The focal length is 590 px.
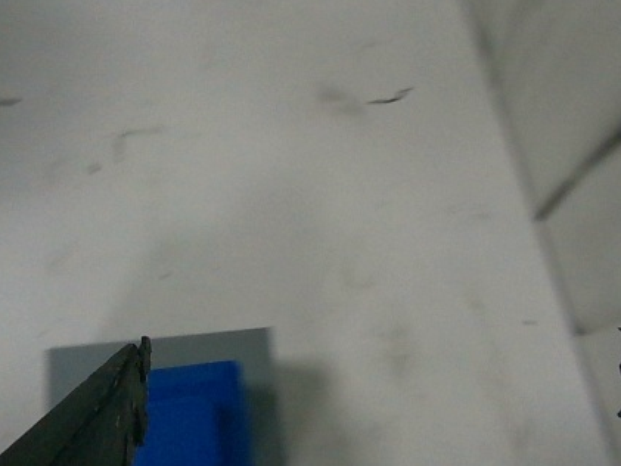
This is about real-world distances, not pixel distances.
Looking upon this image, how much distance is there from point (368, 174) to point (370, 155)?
1.6 centimetres

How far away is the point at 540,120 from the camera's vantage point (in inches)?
14.41

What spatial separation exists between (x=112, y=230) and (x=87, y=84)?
10.2cm

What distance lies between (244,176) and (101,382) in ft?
0.96

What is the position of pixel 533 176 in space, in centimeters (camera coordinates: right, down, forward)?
(14.9, -3.8, 39.1)

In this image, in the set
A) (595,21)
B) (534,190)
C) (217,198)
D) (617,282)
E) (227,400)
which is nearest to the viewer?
(227,400)

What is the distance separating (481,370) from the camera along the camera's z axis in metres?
0.37

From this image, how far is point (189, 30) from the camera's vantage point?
0.41 metres

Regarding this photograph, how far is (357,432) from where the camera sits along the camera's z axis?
0.33 metres

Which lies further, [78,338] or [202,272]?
[202,272]

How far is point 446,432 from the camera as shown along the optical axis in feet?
1.13

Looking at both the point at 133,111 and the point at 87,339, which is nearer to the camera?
the point at 87,339

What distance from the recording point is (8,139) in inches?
13.56

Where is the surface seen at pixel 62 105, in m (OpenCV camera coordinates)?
(-0.153, -0.079, 0.362)

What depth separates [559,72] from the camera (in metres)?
0.34

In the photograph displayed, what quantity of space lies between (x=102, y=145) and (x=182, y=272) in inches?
3.73

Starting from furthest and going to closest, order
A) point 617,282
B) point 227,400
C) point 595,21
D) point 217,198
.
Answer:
point 217,198
point 617,282
point 595,21
point 227,400

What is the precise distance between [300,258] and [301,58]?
15.4cm

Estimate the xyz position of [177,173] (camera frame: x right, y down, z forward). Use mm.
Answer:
(-82, -37, 364)

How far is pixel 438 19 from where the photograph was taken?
1.542 feet

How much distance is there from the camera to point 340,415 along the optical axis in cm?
33.3

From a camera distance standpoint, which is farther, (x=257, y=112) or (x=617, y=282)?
(x=257, y=112)

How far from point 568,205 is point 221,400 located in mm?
259
